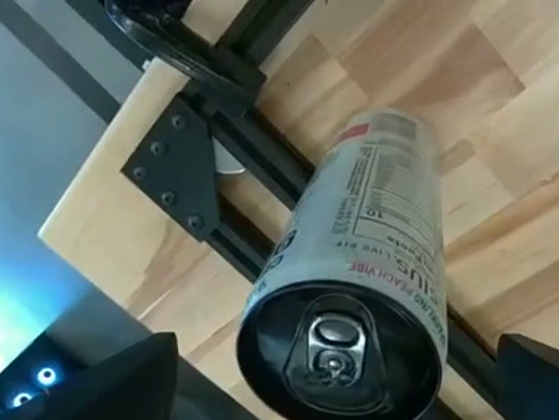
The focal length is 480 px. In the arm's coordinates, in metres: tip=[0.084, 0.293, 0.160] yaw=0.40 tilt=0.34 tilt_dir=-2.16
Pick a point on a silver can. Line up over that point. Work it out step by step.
Silver can: at (359, 280)
Going straight down, the gripper lands at: (349, 326)
Error right in the picture ≈ 0.001 m
Error up in the picture ≈ 0.014 m
Picture right, in the arm's axes = (cos(yaw), sin(yaw)) = (cos(0.40), sin(0.40)) = (0.921, 0.389)
Picture up, in the arm's axes = (-sin(yaw), cos(yaw)) = (-0.389, 0.921)
Move = error right × picture right + error up × picture up = 0.001 × (0.921, 0.389) + 0.014 × (-0.389, 0.921) = (-0.005, 0.013) m
Target = tip + move = (0.084, 0.293) + (-0.005, 0.013) = (0.079, 0.306) m
Length of the move = √((-0.005)² + 0.013²) = 0.014 m
Lined up before the move (within 0.02 m)? 0.014 < 0.02, so yes
